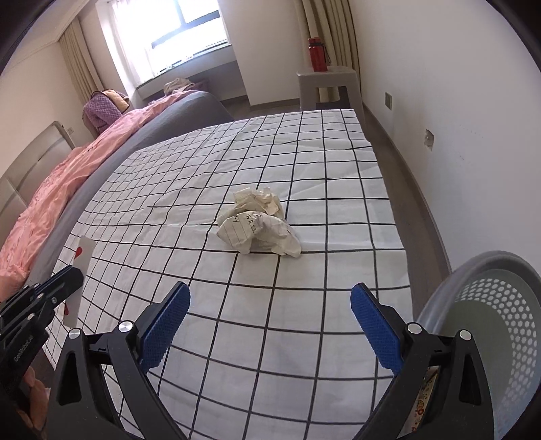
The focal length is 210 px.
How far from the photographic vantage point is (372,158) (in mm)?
271

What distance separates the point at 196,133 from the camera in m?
0.515

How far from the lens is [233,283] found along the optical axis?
198mm

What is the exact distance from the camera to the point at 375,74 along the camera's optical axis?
924 mm

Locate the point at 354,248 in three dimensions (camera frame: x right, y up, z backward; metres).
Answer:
(0.081, -0.021, -0.190)

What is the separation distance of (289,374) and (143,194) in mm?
405

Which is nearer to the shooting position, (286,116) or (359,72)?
(286,116)

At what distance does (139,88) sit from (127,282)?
2.816 metres

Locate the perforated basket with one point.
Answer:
(490,305)

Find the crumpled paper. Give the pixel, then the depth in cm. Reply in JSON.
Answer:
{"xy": [260, 222], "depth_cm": 19.5}

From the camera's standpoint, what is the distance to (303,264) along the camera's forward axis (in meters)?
0.194

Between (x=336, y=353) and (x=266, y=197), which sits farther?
(x=266, y=197)

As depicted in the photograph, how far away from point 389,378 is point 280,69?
2030 millimetres

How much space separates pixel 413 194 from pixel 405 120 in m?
0.352

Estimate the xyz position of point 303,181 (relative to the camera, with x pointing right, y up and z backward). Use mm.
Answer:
(43, 61, -272)

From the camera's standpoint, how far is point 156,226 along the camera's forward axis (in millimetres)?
285

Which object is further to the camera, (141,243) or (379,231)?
(141,243)

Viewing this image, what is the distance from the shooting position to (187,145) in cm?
47.8

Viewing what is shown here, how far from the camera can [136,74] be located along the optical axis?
5.401 ft
